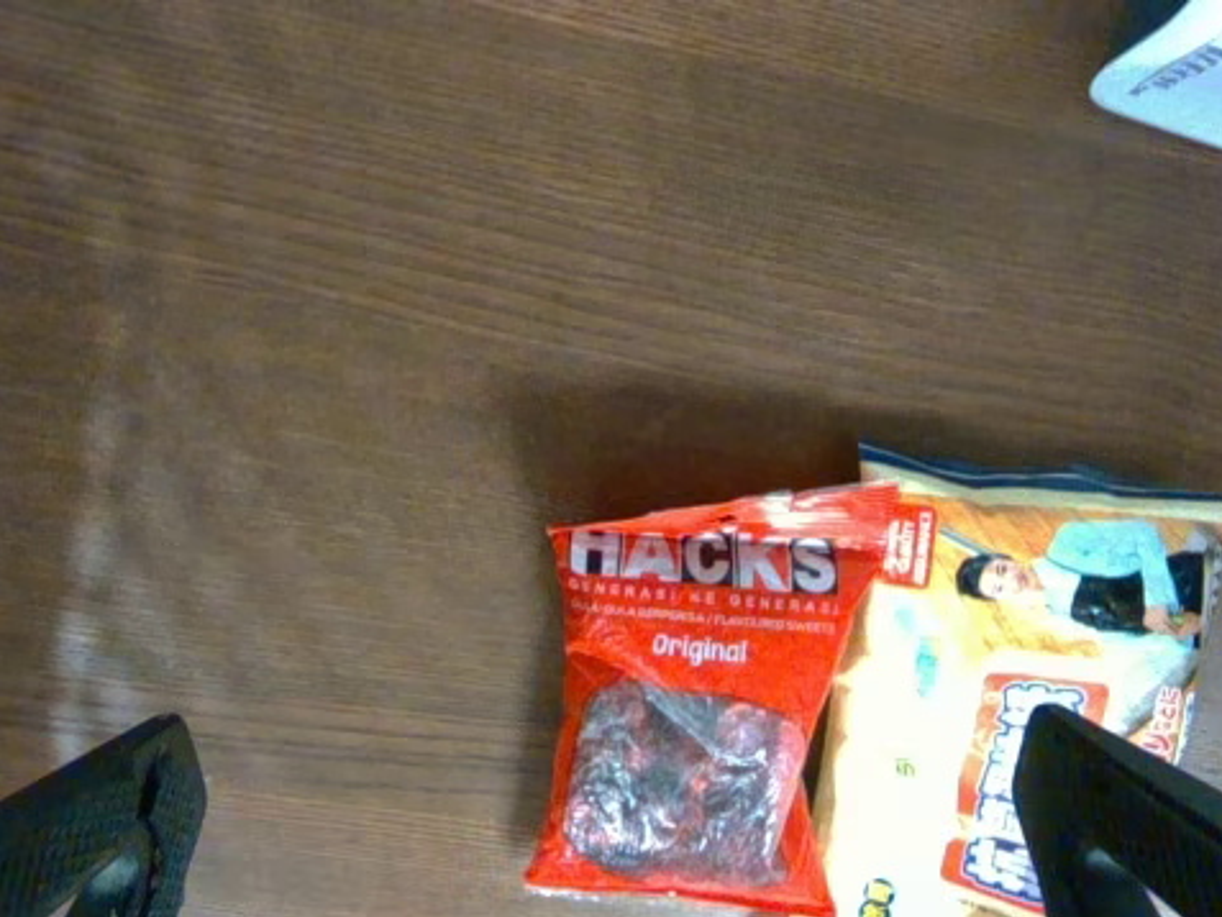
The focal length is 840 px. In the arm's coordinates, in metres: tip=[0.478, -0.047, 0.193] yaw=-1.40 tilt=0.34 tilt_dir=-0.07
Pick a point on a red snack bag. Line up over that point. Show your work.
Red snack bag: at (710, 590)
Going straight down, the gripper lands at: (564, 486)
Offset right in the picture: about 0.047 m
Offset up in the picture: about -0.029 m
Picture right, in the arm's axes = (cos(yaw), sin(yaw)) = (cos(-1.40), sin(-1.40)) = (0.170, -0.985)
Picture up, in the arm's axes = (-sin(yaw), cos(yaw)) = (0.985, 0.170)
Move = offset right * picture right + offset up * picture up = 0.047 * (0.170, -0.985) + (-0.029) * (0.985, 0.170) = (-0.021, -0.051) m
Goal = tip + move = (0.478, -0.047) + (-0.021, -0.051) = (0.457, -0.098) m
Length of the move = sqrt((-0.021)^2 + (-0.051)^2) = 0.055 m
Already lined up (within 0.02 m)? 0.055 >= 0.02, so no
